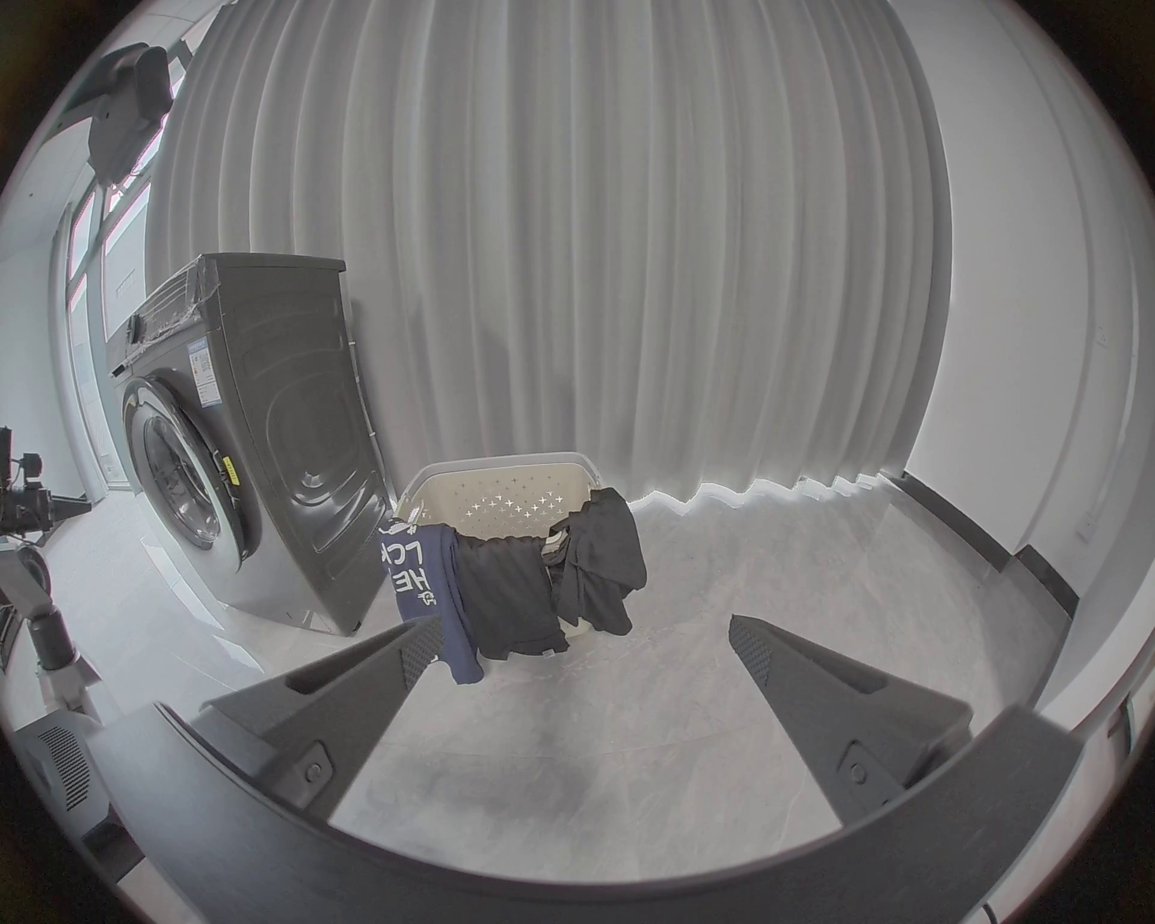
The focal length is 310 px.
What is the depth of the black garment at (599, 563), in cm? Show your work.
True span ≈ 15.7 cm
Opposite edges: (549, 569), (643, 558)
Span in pixels = √((643 - 549)² + (569 - 558)²) = 95 px
Depth = focal length · true span / span in pixels = 310 · 15.7 / 95 = 51.2 cm
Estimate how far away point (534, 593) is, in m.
0.501
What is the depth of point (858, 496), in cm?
111.7
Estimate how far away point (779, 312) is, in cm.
82.1
